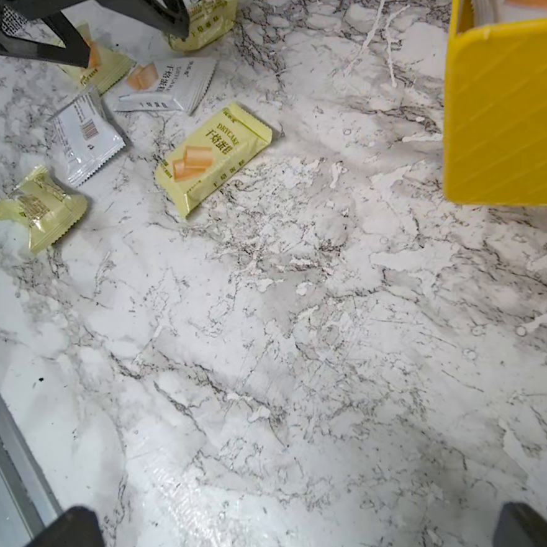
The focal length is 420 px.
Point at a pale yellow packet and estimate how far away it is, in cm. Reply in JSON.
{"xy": [222, 145], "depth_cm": 30.4}
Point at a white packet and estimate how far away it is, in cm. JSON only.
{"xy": [169, 85], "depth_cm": 37.7}
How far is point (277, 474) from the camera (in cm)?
21.6
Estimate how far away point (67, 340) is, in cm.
28.9
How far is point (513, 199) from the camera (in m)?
0.15
